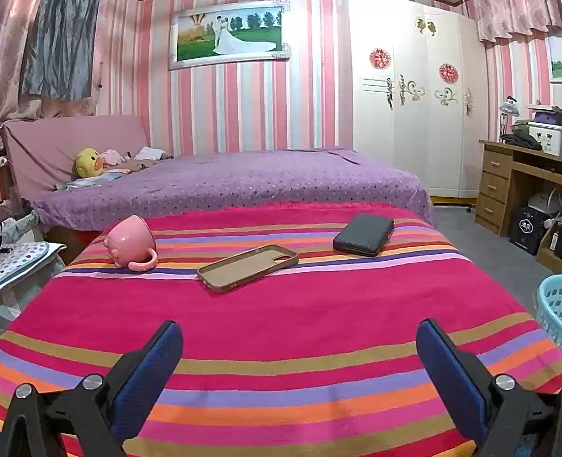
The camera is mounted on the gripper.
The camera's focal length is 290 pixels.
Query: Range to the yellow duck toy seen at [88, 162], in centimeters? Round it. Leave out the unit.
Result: 165
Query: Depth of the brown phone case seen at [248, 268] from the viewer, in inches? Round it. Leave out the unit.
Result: 16
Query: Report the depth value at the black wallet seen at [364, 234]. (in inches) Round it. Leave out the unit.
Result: 19
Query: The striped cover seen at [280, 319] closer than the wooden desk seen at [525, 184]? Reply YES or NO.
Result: YES
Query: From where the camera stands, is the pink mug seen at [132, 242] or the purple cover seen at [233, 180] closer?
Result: pink mug
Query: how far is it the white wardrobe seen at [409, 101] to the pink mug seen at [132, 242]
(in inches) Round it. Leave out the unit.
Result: 104
